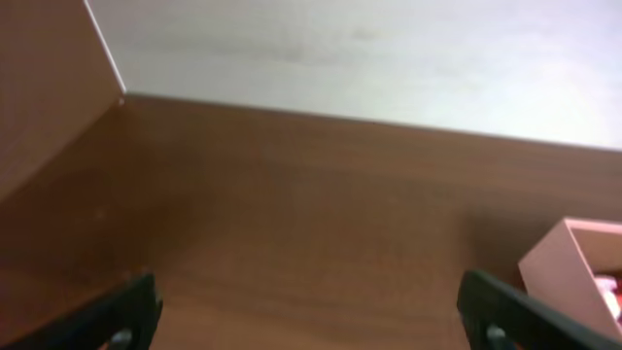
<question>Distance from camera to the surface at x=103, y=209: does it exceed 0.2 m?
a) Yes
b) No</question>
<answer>a</answer>
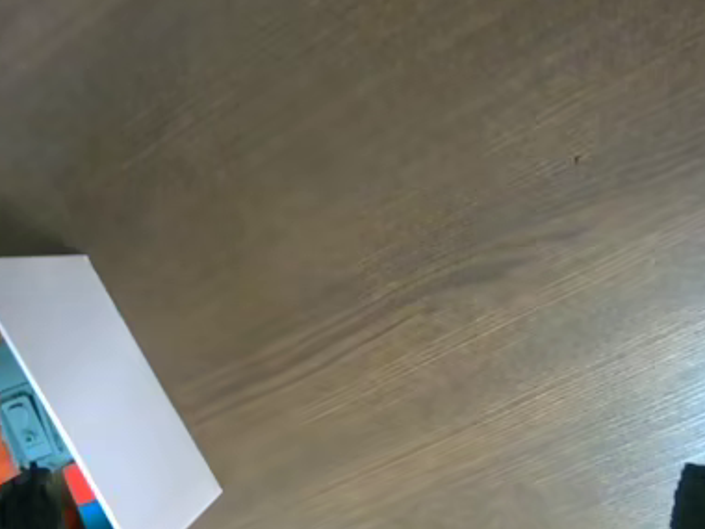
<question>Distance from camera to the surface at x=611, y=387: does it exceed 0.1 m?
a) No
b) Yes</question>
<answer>b</answer>
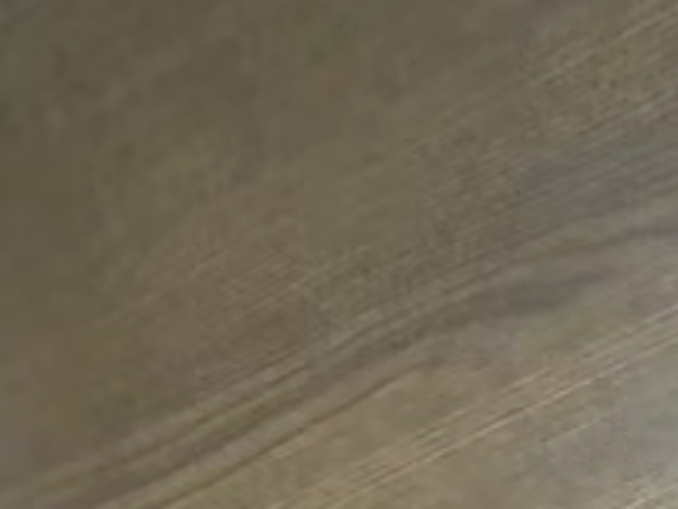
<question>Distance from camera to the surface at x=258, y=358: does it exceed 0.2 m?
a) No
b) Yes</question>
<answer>b</answer>
